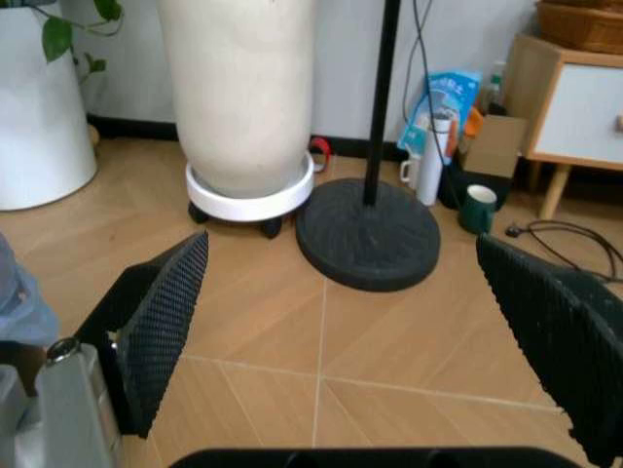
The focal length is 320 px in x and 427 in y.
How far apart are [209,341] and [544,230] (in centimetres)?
102.1

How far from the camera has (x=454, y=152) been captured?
1.038 m

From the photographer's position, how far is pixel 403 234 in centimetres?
86.5

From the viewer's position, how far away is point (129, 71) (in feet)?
4.173

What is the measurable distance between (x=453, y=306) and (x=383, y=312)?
0.581ft

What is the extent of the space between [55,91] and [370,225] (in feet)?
3.218

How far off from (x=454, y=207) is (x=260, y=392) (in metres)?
0.791

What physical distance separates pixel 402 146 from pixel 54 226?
113.3cm

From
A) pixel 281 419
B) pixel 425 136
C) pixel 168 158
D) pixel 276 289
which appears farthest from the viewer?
pixel 168 158

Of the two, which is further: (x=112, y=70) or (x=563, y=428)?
(x=112, y=70)

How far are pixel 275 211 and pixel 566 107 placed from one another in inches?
32.65

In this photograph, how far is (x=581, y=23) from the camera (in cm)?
82.7

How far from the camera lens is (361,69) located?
3.889 ft

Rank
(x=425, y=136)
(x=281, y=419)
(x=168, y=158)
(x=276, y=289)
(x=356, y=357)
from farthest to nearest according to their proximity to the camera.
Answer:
(x=168, y=158), (x=425, y=136), (x=276, y=289), (x=356, y=357), (x=281, y=419)

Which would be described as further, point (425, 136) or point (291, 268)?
point (425, 136)

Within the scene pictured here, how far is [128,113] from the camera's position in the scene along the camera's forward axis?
4.406ft

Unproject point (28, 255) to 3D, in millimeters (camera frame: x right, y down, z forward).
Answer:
(-751, 42, 831)

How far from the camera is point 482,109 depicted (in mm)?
1102

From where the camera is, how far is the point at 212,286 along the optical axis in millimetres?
779

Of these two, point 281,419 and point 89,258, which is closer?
point 281,419

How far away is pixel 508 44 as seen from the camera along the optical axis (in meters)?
1.089

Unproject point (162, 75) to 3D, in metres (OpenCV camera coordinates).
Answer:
(-0.601, -0.487, 1.275)

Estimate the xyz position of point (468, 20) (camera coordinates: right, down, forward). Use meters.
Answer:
(0.552, -0.554, 1.081)
